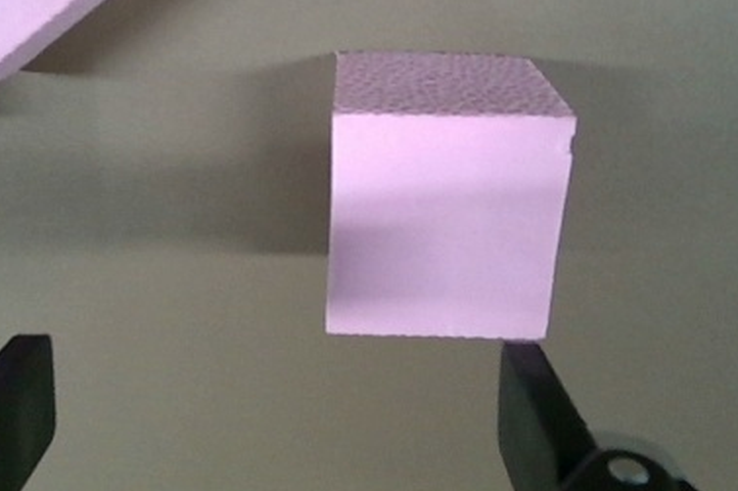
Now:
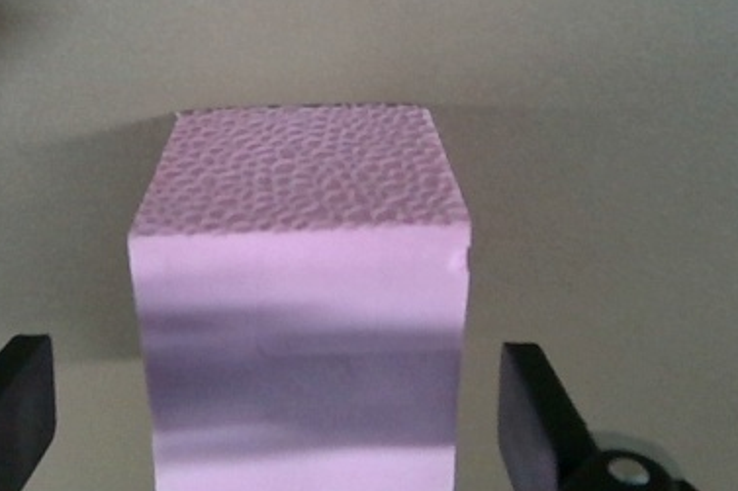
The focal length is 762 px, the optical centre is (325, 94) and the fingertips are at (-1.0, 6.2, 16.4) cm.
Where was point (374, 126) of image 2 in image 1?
[491, 66]
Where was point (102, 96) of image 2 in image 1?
[278, 37]
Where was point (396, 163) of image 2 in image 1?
[514, 86]
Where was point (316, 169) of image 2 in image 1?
[455, 86]
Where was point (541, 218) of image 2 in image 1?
[611, 152]
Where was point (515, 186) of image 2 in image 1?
[593, 126]
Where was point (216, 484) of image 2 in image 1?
[371, 312]
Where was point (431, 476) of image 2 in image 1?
[532, 314]
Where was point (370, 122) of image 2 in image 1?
[487, 64]
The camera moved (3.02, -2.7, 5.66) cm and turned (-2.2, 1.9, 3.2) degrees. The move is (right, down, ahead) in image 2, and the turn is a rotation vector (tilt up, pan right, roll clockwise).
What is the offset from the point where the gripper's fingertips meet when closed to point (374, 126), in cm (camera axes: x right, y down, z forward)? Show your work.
In image 1: (491, 66)
Lens distortion: small
With the camera's turn undone = (491, 66) rotated by (2.2, -1.9, -3.2) degrees = (462, 28)
Disparity in y = 28 - 126 = -98 px
Pixels from centre = 28 - 94 = -66 px
Depth = (focal length · move down - pixels from centre · move ahead) / disparity = (762 · (-2.7) - (-66) · 5.66) / (-98) = (-2057.4 - (-373.56)) / (-98) = -1683.84 / (-98) = 17.2 cm
Right of the camera = (x - centre x) · depth / focal length = (374 - 325) · 17.2 / 762 = 1.1 cm
Down from the camera = (y - centre y) · depth / focal length = (126 - 94) · 17.2 / 762 = 0.7 cm
From the fingertips = (right, down, depth) - fingertips = (1.1, 0.7, 17.2) - (-1.0, 6.2, 16.4) = (2.1, -5.5, 0.8) cm
Would the fingertips close on that exact spot? no
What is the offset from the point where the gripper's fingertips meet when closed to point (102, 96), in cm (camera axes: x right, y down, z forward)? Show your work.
In image 1: (278, 37)
Lens distortion: small
With the camera's turn undone = (278, 37) rotated by (2.2, -1.9, -3.2) degrees = (248, 11)
Disparity in x = 248 - 102 = 146 px
Pixels from centre = 248 - 325 = -77 px
Depth = (focal length · move right - pixels from centre · move ahead) / disparity = (762 · 3.02 - (-77) · 5.66) / 146 = (2301.24 - (-435.82)) / 146 = 2737.06 / 146 = 18.7 cm
Right of the camera = (x - centre x) · depth / focal length = (102 - 325) · 18.7 / 762 = -5.5 cm
Down from the camera = (y - centre y) · depth / focal length = (96 - 94) · 18.7 / 762 = 0.0 cm
From the fingertips = (right, down, depth) - fingertips = (-5.5, 0.0, 18.7) - (-1.0, 6.2, 16.4) = (-4.5, -6.2, 2.3) cm
Would the fingertips close on that exact spot? no
